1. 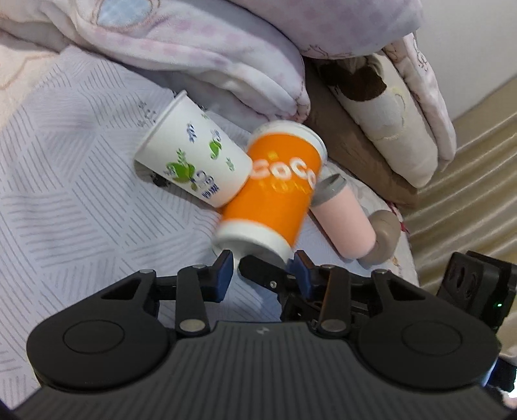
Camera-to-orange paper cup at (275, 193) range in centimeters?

approximately 18.4 cm

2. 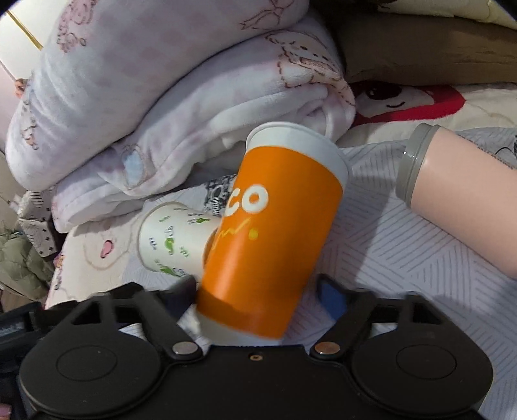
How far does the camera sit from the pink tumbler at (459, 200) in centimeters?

approximately 9.7 cm

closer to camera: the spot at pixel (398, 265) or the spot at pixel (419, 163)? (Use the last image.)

the spot at pixel (419, 163)

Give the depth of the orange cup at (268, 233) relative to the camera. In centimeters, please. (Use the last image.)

approximately 11.5 cm

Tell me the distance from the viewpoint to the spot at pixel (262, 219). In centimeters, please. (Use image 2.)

approximately 11.6 cm

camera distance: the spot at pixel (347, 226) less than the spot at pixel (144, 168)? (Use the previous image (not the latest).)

no

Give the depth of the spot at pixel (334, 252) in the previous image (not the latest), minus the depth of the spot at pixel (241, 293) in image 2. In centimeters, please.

21.1 cm

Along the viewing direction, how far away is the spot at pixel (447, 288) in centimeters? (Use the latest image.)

approximately 11.4 cm

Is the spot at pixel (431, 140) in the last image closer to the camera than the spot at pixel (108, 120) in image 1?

yes

